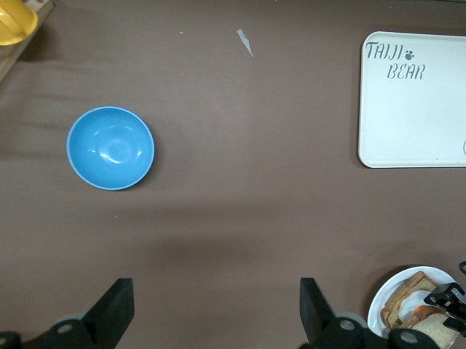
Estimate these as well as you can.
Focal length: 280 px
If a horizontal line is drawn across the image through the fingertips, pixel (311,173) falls above it.
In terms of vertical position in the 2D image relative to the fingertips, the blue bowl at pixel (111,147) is further up.
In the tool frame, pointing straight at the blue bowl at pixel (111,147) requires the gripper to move up.
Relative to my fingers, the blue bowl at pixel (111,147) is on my left.
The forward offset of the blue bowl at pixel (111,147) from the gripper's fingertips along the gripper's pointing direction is 33.6 cm.
